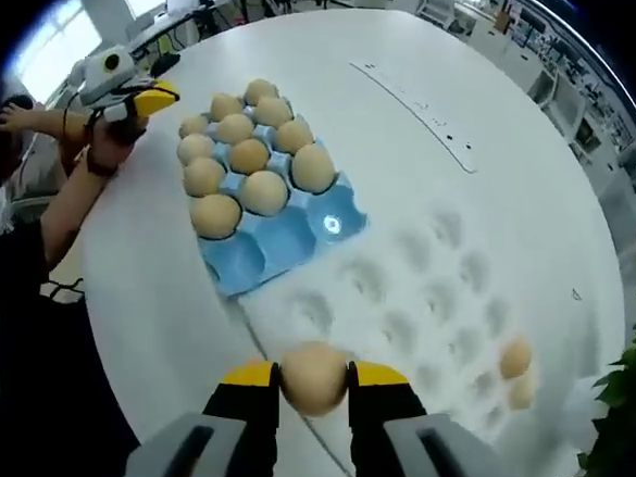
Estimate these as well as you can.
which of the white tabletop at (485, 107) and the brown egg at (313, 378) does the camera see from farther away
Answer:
The white tabletop
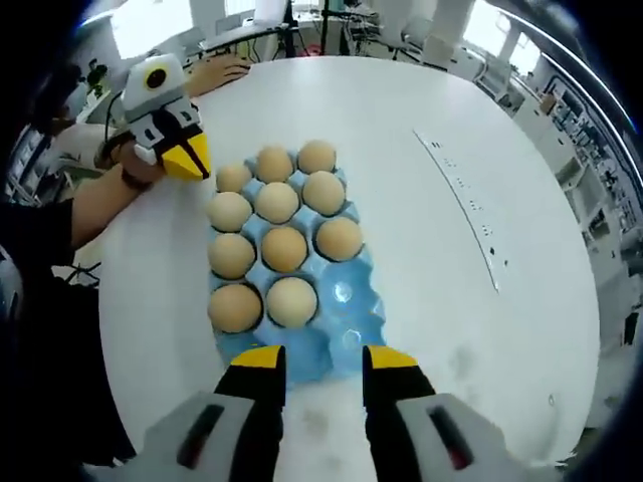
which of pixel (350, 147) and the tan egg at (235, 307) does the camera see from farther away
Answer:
Pixel (350, 147)
